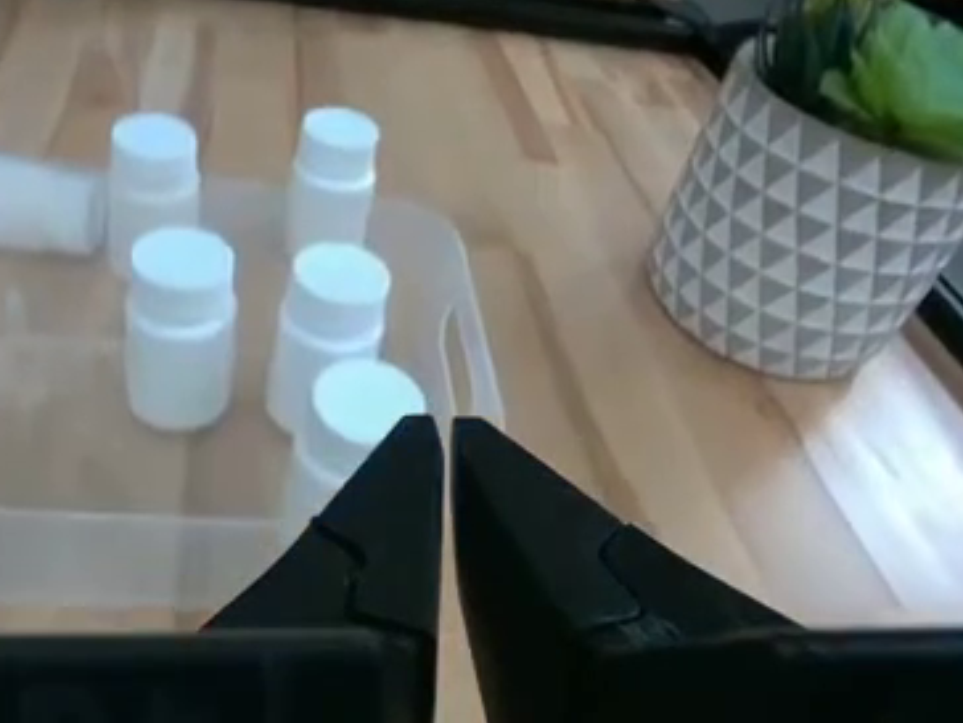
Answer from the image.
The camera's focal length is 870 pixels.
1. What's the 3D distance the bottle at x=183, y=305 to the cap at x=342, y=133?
Best guess: 138 millimetres.
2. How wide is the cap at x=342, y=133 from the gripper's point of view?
I'd say 33 millimetres.
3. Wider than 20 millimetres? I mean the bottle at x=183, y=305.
yes
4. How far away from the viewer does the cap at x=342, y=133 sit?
About 393 millimetres.
